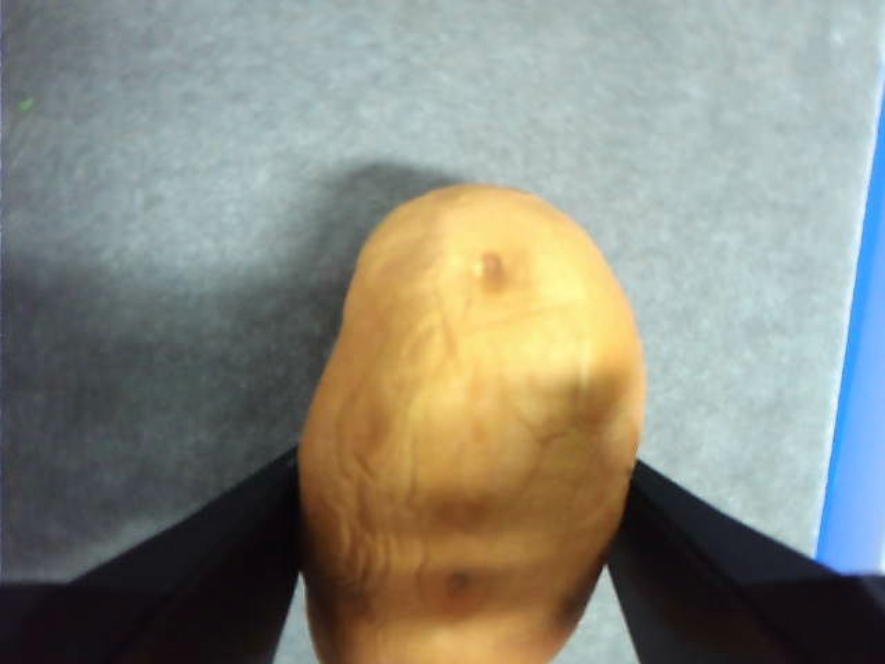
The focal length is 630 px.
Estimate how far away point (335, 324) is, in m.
0.139
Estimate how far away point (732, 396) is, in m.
0.156
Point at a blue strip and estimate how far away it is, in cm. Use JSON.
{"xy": [855, 375], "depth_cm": 16.7}
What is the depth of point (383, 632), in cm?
8.8
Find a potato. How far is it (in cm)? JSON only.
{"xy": [469, 415], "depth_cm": 8.2}
